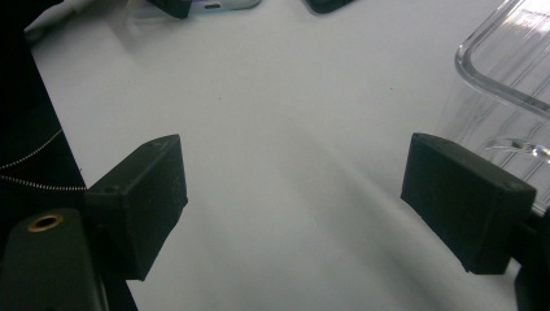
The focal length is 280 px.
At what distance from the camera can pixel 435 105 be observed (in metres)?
0.15

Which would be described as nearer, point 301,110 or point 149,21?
point 301,110

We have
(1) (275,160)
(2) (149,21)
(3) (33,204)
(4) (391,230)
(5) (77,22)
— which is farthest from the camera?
(5) (77,22)

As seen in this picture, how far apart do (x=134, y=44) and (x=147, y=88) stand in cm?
6.6

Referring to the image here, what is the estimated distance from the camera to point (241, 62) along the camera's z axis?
0.686ft

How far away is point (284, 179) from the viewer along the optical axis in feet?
0.52

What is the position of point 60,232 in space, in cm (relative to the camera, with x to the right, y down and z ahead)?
(-4.7, 1.7, 6.1)

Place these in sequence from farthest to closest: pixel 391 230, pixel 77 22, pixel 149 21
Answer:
pixel 77 22 > pixel 149 21 > pixel 391 230

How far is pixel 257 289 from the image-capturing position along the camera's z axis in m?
0.14

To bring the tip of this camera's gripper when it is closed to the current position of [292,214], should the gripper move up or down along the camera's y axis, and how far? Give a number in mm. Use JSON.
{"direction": "down", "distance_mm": 25}

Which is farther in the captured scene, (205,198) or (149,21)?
(149,21)

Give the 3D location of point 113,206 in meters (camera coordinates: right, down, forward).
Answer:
(-0.037, 0.012, 0.065)

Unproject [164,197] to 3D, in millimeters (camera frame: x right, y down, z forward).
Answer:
(-33, 13, 83)

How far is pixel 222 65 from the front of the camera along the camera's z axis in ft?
0.70

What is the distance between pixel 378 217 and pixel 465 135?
2.34 inches

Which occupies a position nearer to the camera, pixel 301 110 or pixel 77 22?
pixel 301 110

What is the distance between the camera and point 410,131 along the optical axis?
0.15m

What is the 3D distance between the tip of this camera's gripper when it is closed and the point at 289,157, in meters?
0.05

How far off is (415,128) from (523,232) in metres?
0.09

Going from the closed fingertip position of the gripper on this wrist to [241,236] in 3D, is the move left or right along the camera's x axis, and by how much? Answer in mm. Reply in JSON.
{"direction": "left", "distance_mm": 26}

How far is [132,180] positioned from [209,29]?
0.20 metres

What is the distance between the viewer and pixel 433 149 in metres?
0.08

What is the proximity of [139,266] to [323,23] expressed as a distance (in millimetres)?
192

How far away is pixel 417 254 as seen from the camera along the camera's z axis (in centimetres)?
12.4

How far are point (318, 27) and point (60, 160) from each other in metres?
0.25

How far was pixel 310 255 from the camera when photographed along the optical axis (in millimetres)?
137

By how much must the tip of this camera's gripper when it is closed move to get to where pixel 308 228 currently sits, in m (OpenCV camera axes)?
(0.008, 0.031, 0.031)
